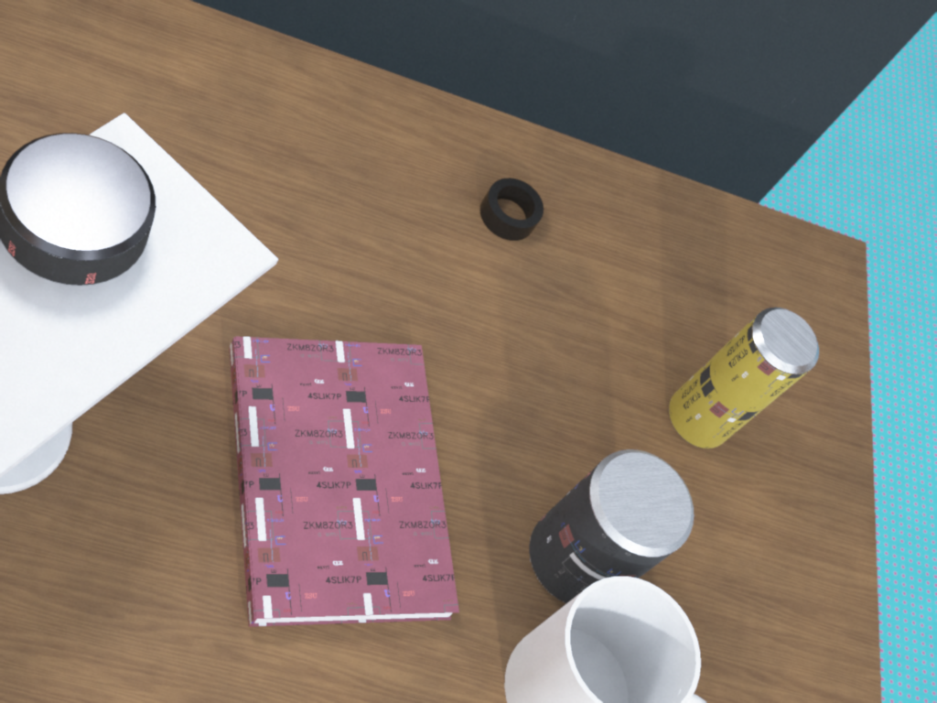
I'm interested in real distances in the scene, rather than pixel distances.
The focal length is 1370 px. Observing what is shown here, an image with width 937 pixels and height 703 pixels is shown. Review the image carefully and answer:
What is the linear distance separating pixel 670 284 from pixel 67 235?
1.772ft

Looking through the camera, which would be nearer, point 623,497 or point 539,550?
point 623,497

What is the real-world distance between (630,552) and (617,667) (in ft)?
0.377

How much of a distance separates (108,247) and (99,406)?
0.595ft

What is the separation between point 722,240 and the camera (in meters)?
1.169

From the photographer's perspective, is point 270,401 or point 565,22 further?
point 565,22

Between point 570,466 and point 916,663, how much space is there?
3.545 feet

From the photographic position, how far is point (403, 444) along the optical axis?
946 mm

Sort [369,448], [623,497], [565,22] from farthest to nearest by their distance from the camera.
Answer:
[565,22] > [369,448] > [623,497]

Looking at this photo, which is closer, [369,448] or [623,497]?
[623,497]

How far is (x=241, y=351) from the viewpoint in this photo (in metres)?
0.936

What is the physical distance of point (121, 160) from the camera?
0.779 metres

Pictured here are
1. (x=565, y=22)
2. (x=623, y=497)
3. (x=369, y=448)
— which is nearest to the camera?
(x=623, y=497)

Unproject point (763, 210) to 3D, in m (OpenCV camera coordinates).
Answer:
(0.259, -0.123, 1.204)

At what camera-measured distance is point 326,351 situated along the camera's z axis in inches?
37.78

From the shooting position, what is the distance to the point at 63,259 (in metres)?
0.743

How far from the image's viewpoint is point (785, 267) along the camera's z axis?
1.180 metres

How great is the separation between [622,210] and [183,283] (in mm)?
463

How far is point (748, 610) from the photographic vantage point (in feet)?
3.283

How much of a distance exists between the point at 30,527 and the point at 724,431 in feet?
1.632

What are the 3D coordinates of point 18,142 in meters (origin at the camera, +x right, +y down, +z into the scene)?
(-0.318, -0.148, 0.972)

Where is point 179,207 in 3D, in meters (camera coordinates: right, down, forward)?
(-0.172, -0.086, 0.819)

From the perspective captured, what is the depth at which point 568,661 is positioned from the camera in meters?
0.820
